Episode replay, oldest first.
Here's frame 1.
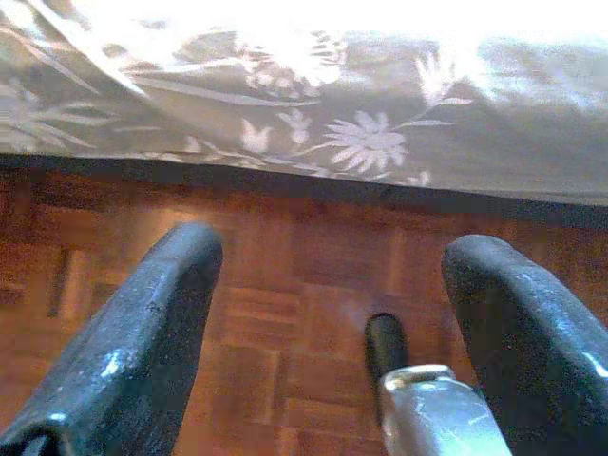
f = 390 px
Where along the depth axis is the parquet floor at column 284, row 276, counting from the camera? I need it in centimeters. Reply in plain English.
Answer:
Its depth is about 69.5 centimetres.
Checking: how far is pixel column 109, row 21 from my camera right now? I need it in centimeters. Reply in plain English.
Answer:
It's 30.8 centimetres away.
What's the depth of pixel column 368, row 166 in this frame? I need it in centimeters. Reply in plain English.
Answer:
Approximately 39.7 centimetres.
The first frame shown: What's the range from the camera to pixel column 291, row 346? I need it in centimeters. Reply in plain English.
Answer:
I'd say 68.0 centimetres.
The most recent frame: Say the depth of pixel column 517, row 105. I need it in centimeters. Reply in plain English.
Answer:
Around 30.9 centimetres.
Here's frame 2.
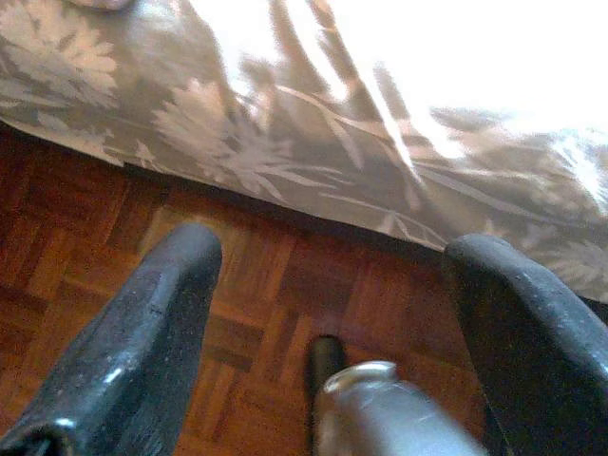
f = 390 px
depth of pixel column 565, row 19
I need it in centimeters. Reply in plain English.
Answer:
Roughly 27.9 centimetres from the viewpoint.
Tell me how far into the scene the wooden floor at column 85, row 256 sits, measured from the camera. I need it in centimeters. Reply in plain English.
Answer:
Roughly 72.6 centimetres from the viewpoint.
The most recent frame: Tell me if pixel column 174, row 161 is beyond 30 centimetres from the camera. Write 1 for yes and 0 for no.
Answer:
1
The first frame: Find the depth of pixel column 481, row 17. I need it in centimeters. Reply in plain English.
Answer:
Around 28.9 centimetres.
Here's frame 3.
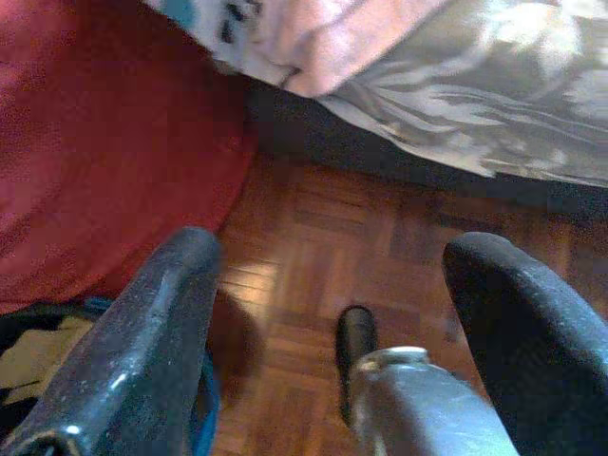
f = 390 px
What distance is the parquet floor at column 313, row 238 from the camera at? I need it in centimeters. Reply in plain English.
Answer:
I'd say 68.4 centimetres.
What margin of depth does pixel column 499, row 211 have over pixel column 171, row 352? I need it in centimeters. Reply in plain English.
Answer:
Just about 60.5 centimetres.
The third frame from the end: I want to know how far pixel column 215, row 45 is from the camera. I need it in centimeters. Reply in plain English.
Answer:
I'd say 30.7 centimetres.
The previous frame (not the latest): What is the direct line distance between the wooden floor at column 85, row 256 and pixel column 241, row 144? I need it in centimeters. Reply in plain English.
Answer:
Looks like 53.0 centimetres.
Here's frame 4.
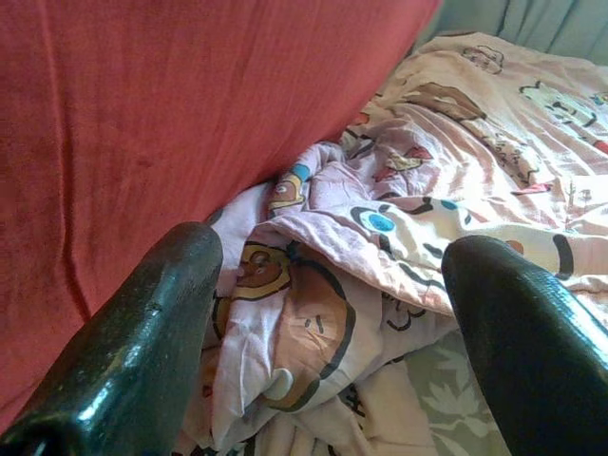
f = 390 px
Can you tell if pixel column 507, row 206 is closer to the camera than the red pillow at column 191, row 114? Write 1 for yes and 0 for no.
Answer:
0
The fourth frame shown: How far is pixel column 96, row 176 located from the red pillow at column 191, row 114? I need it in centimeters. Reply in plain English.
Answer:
Around 5.4 centimetres, point to point.
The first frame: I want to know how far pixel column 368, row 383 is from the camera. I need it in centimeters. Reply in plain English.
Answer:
The camera is 66.8 centimetres from pixel column 368, row 383.
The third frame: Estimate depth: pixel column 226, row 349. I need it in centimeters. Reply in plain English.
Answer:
About 66.9 centimetres from the camera.
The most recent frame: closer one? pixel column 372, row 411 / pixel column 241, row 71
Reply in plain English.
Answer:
The closer one is pixel column 241, row 71.
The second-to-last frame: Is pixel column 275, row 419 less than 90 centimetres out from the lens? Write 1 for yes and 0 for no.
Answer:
1
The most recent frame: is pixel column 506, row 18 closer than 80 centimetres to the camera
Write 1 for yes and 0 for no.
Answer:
0
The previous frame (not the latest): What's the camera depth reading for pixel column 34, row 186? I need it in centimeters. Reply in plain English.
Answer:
It's 28.5 centimetres away.
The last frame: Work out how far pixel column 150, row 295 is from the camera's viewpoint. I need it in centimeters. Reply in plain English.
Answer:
Roughly 6.7 centimetres.
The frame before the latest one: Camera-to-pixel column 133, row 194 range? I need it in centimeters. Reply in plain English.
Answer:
I'd say 40.5 centimetres.
